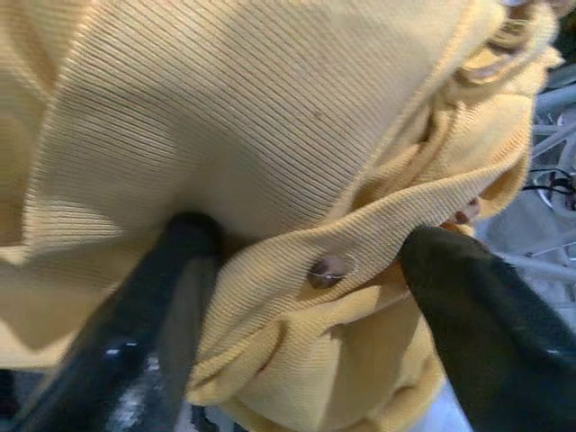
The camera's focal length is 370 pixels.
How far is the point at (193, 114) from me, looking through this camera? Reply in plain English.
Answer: About 6.7 centimeters.
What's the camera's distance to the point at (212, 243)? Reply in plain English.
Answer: Maybe 8.5 centimeters.
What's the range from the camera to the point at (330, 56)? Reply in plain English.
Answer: Depth: 6.6 centimeters.
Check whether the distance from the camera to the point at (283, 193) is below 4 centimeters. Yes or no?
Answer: no
